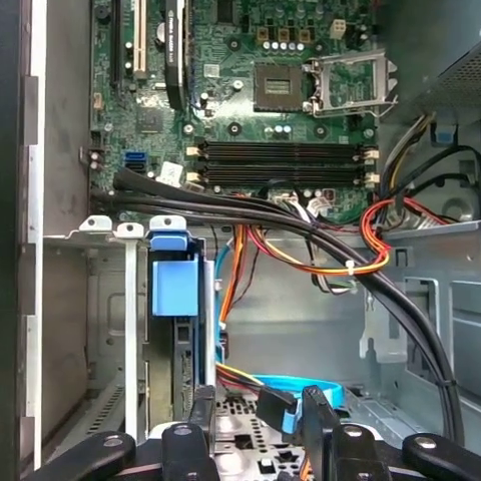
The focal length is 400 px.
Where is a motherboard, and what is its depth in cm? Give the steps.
Pixel: (247, 97)
Edges: (92, 102), (374, 112)
Size in the image = √((374 − 92)² + (112 − 102)²) = 282 px
Actual size ≈ 23.5 cm
Distance = focal length × actual size ÷ size in the image = 400 × 23.5 ÷ 282 = 33.3 cm
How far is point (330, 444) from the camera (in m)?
0.107
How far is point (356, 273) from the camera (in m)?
0.255
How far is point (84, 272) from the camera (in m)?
0.330
